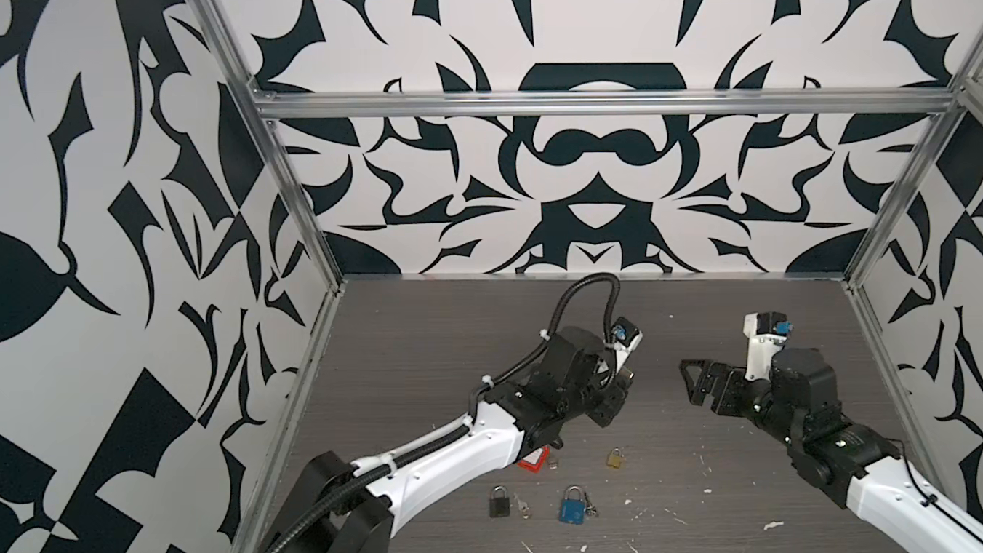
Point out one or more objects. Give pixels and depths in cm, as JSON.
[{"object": "small black padlock", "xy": [499, 504], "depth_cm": 90.1}, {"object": "blue padlock", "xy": [571, 511], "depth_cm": 89.1}]
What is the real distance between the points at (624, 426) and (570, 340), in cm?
18.6
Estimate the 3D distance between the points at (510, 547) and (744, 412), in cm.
42.5
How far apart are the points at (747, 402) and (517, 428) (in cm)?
30.9
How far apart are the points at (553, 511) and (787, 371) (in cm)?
46.9
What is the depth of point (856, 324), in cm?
120.4
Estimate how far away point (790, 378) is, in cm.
61.2
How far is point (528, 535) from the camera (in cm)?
88.3
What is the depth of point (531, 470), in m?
0.942
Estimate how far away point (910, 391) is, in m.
1.108
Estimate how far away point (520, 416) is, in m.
0.609
